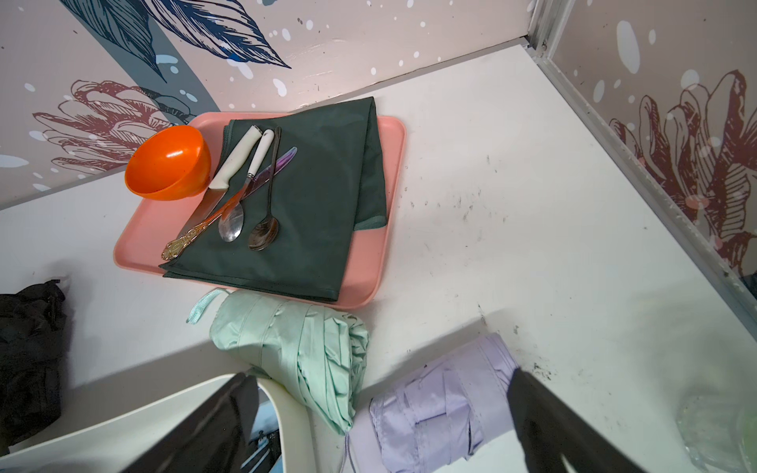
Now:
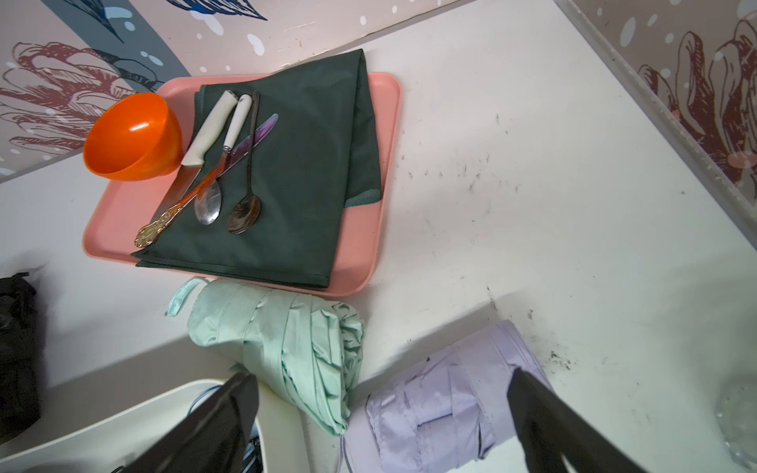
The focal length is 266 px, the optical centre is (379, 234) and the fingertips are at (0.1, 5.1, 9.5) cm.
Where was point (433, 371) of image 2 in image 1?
[430, 375]
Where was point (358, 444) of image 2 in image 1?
[361, 441]
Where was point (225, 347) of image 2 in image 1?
[245, 350]
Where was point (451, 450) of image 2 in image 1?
[444, 446]
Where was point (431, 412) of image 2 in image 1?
[427, 411]
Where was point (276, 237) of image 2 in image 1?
[292, 255]
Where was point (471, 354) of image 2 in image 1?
[463, 360]
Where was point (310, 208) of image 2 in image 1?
[323, 230]
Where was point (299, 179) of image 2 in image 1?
[314, 204]
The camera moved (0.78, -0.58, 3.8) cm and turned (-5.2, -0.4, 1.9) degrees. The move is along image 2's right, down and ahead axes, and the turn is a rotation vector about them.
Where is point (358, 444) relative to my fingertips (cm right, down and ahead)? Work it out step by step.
Same point in image 1: (361, 441)
Lens distortion: small
Without the rotation = (361, 441) rotated by (5.2, 0.4, -1.9) degrees = (370, 405)
Parallax in y = 405 - 444 = -39 px
Pixels from centre = 405 - 234 = 171 px
Depth = (focal length * move down - pixels from centre * move ahead) / parallax = (266 * (-0.58) - 171 * 3.8) / (-39) = (-154.28 - 649.8) / (-39) = -804.08 / (-39) = 20.6 cm
Right of the camera ≈ -1.6 cm
Down from the camera ≈ 15.2 cm
Offset = (right, down, depth) - fingertips = (-1.6, 15.2, 20.6) - (0.1, 5.1, 9.5) = (-1.7, 10.1, 11.1) cm
If I closed now, would that point be between the fingertips? no
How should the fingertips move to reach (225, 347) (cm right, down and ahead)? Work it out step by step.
Same point in image 1: (245, 350)
Lens distortion: small
Without the rotation = (245, 350) rotated by (5.2, 0.4, -1.9) degrees = (255, 326)
Parallax in x = 255 - 225 = 30 px
Pixels from centre = 255 - 379 = -124 px
Depth = (focal length * move right - pixels from centre * move ahead) / parallax = (266 * 0.78 - (-124) * 3.8) / 30 = (207.48 - (-471.2)) / 30 = 678.68 / 30 = 22.6 cm
Right of the camera ≈ -13.2 cm
Down from the camera ≈ 9.0 cm
Offset = (right, down, depth) - fingertips = (-13.2, 9.0, 22.6) - (0.1, 5.1, 9.5) = (-13.3, 3.9, 13.1) cm
If I closed now, would that point be between the fingertips? no
